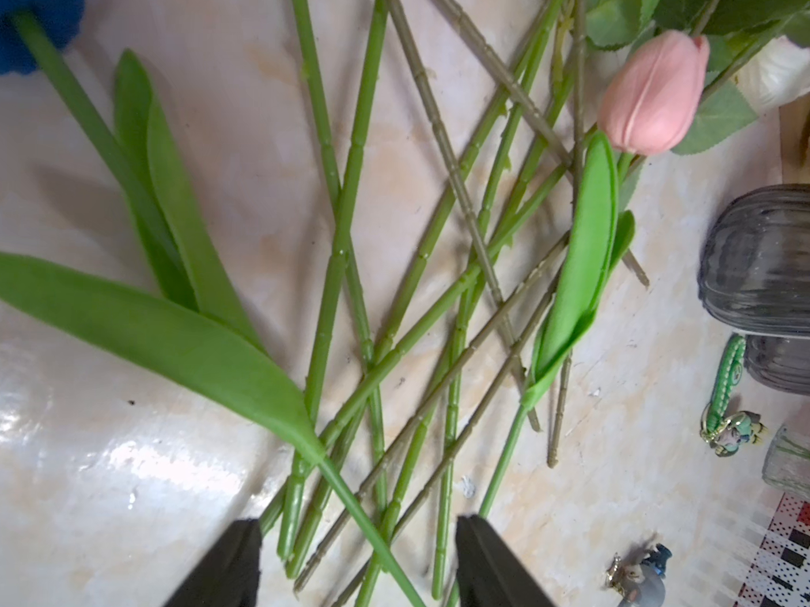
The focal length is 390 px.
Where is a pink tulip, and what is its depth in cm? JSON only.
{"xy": [651, 99], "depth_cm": 15.1}
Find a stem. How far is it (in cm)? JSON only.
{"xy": [409, 516], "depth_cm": 18.5}
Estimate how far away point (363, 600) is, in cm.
17.8
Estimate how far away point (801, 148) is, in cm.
32.2
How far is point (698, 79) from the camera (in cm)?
15.4
